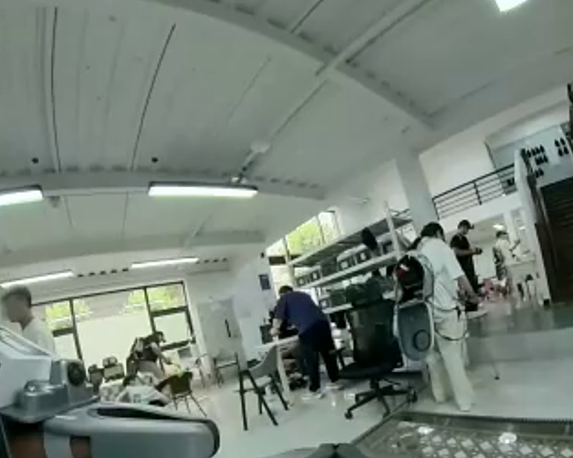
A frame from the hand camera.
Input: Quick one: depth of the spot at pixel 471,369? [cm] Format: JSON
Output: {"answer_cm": 222.6}
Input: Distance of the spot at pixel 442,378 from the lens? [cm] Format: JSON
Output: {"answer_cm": 163.3}
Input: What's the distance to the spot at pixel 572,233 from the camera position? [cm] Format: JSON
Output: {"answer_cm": 374.4}
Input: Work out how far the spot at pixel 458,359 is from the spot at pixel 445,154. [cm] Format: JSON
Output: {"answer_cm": 846.8}
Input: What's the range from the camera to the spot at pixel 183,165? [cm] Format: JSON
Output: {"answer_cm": 309.4}
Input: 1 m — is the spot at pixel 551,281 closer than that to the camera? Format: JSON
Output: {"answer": false}
